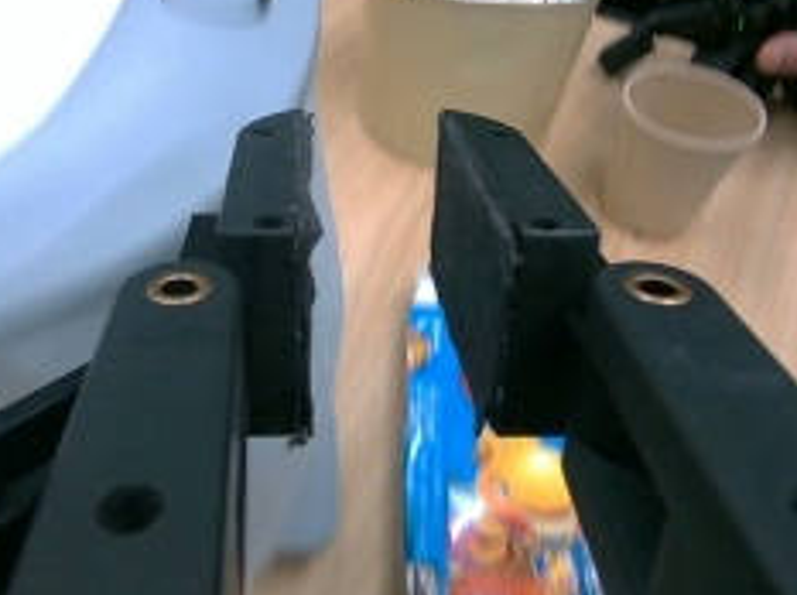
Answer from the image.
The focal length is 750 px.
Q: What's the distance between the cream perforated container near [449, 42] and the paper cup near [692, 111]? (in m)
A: 0.151 m
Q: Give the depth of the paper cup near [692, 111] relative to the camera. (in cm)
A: 43.2 cm
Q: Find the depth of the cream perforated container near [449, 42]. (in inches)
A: 16.2 in
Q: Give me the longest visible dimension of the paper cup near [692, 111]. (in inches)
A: 3.7 in
